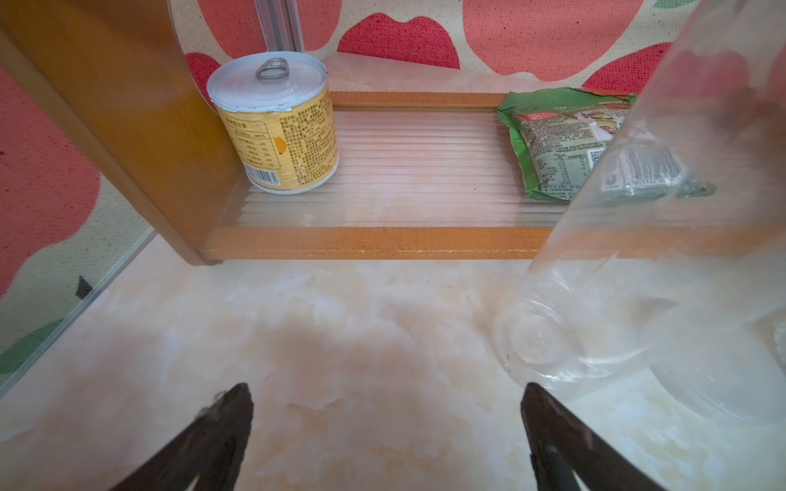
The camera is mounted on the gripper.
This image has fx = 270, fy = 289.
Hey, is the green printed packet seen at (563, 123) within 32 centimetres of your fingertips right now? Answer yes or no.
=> Yes
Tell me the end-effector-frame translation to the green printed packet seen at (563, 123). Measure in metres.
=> Right by 0.141 metres, up by 0.067 metres, forward by 0.174 metres
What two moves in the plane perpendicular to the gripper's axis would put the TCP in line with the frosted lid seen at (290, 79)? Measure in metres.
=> Left by 0.063 metres, up by 0.095 metres
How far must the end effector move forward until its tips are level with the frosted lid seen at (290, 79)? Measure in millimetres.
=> 141 millimetres
